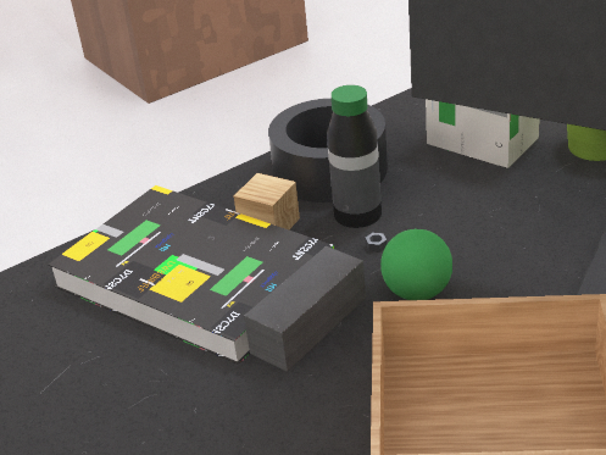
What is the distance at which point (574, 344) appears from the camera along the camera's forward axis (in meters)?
0.74

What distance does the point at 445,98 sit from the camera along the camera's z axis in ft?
2.60

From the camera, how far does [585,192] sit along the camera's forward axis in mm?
913

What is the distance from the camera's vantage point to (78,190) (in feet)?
7.91

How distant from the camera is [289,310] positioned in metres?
0.76

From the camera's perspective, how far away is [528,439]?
2.237 feet

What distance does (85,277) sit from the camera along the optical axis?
0.84m

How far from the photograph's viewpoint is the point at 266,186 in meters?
0.90

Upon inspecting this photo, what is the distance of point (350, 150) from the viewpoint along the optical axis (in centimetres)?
85.5
